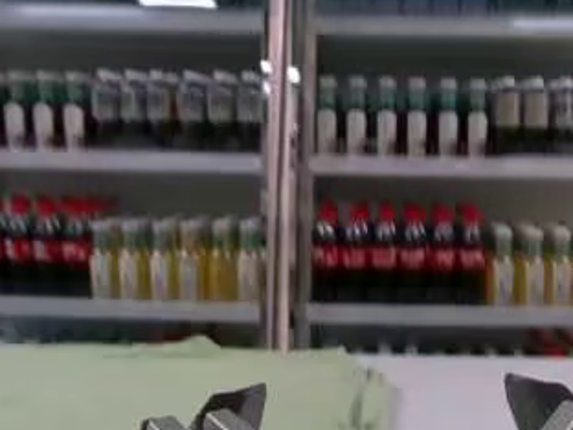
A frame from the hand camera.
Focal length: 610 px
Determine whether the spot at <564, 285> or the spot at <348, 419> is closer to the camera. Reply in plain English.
Weighing the spot at <564, 285> against the spot at <348, 419> for camera distance, the nearer is the spot at <348, 419>.
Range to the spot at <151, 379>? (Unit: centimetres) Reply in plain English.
Looking through the camera, the spot at <151, 379> is about 55.2 centimeters away.
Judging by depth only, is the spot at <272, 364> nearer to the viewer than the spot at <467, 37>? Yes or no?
yes
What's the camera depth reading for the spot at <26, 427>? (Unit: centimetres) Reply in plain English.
The spot at <26, 427> sits 48.0 centimeters from the camera.
